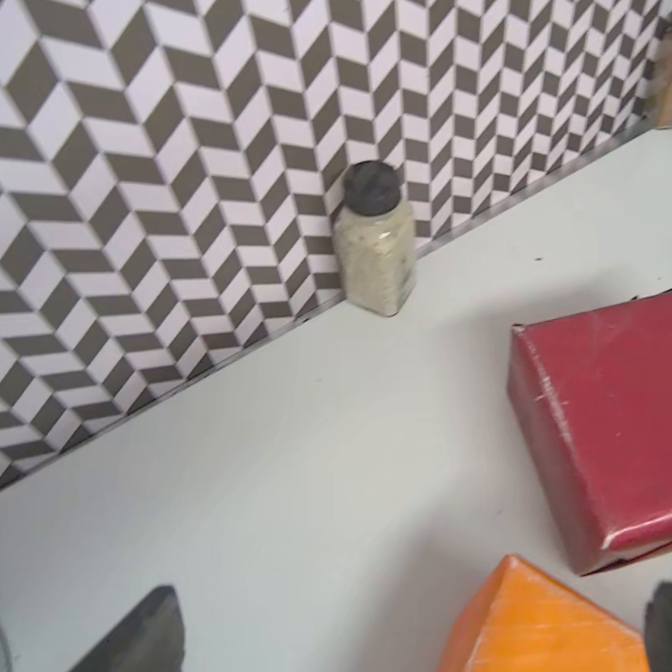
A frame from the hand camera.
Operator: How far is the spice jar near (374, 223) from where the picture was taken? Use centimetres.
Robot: about 40.3 centimetres
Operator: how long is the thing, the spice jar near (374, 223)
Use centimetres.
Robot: about 12.3 centimetres
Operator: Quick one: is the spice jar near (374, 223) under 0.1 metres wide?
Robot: yes
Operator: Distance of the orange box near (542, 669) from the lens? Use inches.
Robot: about 9.6 inches
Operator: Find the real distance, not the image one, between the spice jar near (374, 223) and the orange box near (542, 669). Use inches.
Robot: about 10.5 inches
